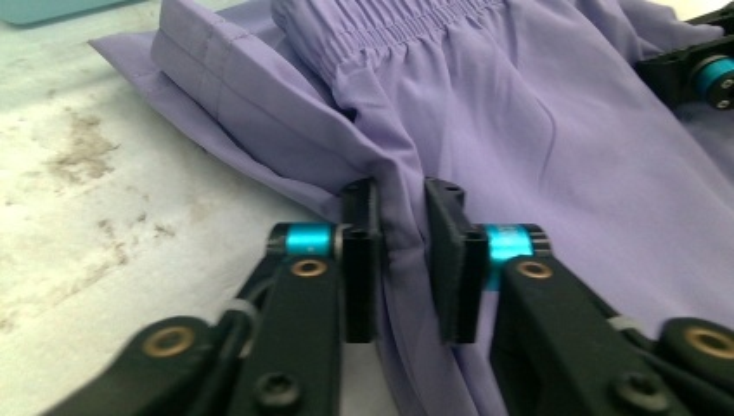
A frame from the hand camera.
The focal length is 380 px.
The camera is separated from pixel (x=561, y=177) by 12 centimetres.
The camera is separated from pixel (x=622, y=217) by 12 centimetres.
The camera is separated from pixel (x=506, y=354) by 7 centimetres.
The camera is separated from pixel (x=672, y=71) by 16 centimetres.
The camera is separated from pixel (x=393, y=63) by 11 centimetres.
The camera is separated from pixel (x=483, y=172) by 11 centimetres.
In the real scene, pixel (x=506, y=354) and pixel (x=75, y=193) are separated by 11 centimetres, point to point.
